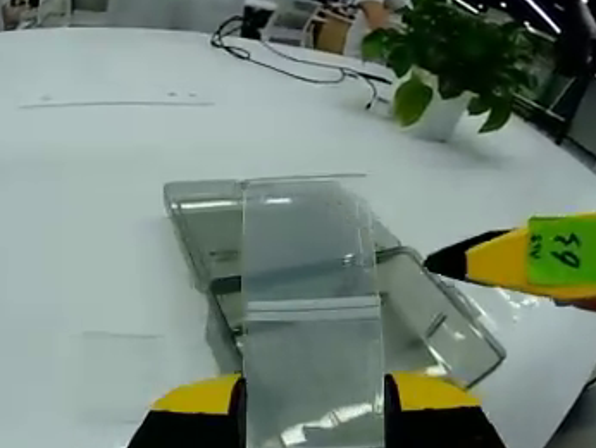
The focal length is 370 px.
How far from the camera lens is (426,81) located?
1.969 ft

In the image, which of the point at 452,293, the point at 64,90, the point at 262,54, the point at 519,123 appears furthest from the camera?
the point at 519,123

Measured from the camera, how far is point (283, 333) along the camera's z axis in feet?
0.407

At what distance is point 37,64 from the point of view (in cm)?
50.1

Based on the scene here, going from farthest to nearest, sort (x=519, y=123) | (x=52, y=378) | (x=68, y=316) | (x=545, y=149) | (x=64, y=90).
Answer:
(x=519, y=123), (x=545, y=149), (x=64, y=90), (x=68, y=316), (x=52, y=378)

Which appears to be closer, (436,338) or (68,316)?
(68,316)

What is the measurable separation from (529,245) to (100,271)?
0.250 metres

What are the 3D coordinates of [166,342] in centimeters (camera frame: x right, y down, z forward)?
(-8.1, 7.2, 20.3)

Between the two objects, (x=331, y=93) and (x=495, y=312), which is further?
(x=331, y=93)

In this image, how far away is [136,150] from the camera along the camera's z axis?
0.362 meters

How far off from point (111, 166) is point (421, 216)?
0.352 m

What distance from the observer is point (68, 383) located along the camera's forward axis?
0.521 ft

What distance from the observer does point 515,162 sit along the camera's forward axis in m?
0.806

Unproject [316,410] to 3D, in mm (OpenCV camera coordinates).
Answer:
(6, 63, 111)

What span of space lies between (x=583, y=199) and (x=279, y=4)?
2708mm

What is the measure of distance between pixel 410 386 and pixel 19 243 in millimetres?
276

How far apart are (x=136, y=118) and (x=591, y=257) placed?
47.4cm

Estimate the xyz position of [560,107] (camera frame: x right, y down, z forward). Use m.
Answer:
(1.487, -0.657, 1.586)

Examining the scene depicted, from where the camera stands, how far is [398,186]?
464mm

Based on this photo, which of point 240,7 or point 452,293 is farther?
point 240,7

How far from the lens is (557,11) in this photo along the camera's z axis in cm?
374.6

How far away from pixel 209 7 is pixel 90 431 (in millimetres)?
1168

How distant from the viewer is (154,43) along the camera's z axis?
753 mm
